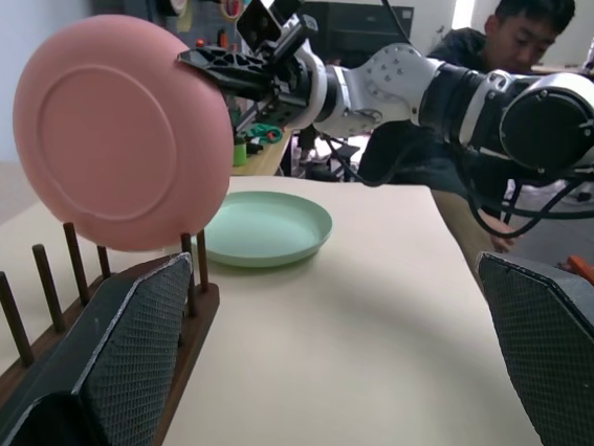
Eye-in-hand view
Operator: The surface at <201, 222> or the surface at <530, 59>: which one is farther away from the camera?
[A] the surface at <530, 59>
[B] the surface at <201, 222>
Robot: A
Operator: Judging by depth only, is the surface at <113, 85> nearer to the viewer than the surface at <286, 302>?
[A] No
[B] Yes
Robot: B
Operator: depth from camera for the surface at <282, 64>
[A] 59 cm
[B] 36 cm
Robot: B
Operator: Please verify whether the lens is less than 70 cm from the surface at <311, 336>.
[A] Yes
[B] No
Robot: A
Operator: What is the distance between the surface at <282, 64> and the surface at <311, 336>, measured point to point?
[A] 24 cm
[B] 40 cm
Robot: A
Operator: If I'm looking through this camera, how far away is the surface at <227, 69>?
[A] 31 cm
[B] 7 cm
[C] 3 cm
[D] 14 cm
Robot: A
